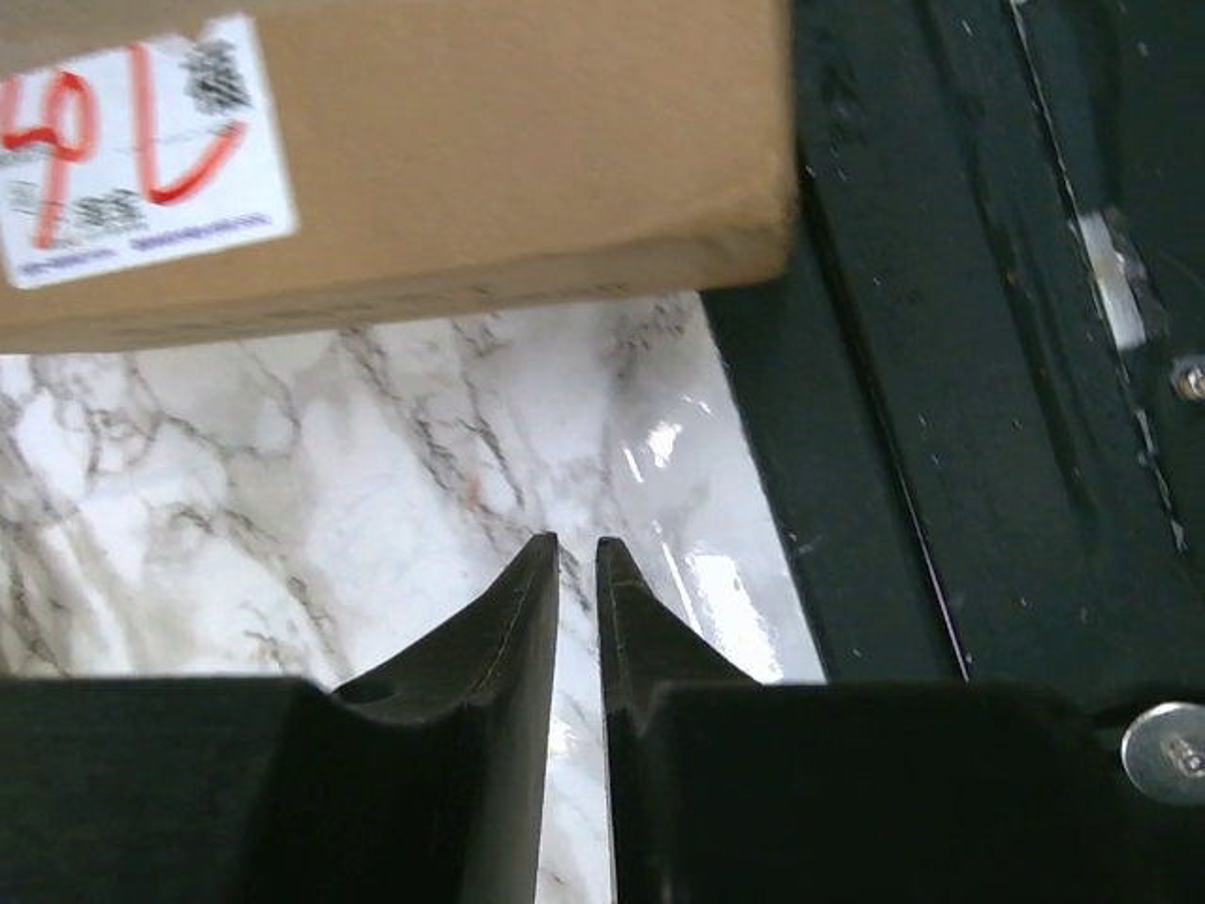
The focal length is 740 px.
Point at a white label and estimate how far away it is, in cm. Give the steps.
Position in the image: (140, 149)
Edges: (111, 51), (155, 263)
Span in pixels = sqrt((155 - 111)**2 + (263 - 51)**2) = 217 px
Physical span ~ 4.2 cm
Distance from the camera = focal length * physical span / span in pixels = 740 * 4.2 / 217 = 14.3 cm
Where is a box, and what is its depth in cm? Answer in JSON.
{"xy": [304, 164], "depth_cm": 13.5}
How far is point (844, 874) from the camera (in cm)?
2.9
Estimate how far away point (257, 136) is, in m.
0.138
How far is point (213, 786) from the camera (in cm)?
3.1
